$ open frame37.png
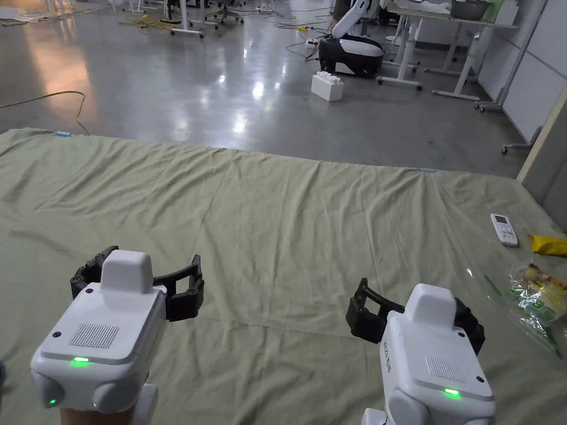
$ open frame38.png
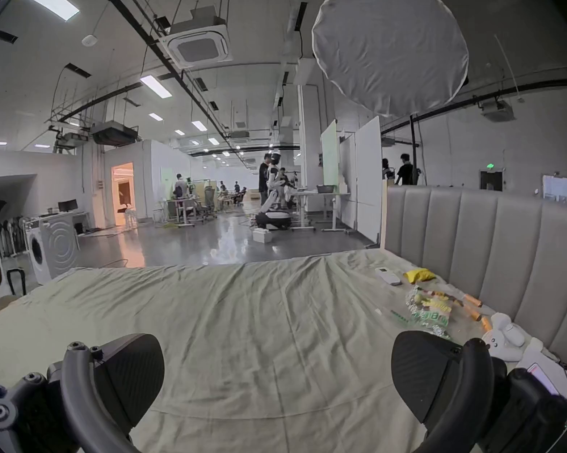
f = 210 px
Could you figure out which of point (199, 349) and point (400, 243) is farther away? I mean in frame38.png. point (400, 243)
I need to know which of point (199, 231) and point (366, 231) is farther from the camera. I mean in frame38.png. point (199, 231)
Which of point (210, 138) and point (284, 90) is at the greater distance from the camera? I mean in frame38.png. point (210, 138)
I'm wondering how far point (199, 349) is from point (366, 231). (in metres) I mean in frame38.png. 3.01
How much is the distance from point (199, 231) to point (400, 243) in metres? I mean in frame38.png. 4.36
